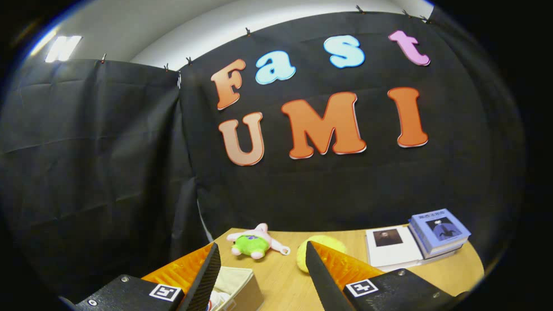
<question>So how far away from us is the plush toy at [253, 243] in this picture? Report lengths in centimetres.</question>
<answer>60.1 centimetres.</answer>
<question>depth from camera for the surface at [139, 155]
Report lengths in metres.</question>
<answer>0.877 metres.</answer>
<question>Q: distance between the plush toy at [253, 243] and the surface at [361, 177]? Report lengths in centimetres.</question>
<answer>56.6 centimetres.</answer>
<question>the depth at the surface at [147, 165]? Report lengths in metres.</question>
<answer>0.912 metres.</answer>
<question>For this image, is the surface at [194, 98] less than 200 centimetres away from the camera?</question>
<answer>Yes.</answer>
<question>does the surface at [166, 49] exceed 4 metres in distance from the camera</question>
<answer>No.</answer>
